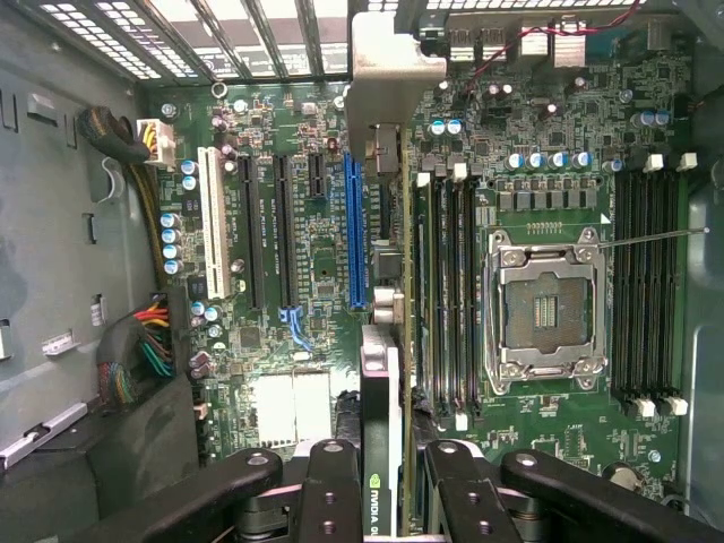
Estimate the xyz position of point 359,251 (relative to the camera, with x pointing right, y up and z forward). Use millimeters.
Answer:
(-1, 15, 266)

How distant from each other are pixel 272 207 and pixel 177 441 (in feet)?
0.454

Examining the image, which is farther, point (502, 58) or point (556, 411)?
point (556, 411)

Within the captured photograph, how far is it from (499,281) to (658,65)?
16.0 centimetres

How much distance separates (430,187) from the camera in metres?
0.238

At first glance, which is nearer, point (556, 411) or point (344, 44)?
point (344, 44)

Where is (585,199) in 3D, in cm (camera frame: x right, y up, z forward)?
(13.5, 4.6, 26.6)

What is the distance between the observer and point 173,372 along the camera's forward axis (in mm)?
248

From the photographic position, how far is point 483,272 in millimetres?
270

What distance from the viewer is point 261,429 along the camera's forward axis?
0.276 m

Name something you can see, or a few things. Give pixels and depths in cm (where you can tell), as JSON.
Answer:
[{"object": "gpu", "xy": [378, 373]}, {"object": "motherboard", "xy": [542, 282], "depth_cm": 27.2}]

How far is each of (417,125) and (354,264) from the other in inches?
3.57

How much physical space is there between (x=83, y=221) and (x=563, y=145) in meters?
0.263

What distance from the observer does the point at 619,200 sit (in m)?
0.268

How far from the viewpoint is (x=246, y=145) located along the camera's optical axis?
0.261m

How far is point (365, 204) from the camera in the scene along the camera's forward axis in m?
0.265

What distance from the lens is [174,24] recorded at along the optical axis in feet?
0.606

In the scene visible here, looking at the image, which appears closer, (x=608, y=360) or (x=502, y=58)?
(x=502, y=58)
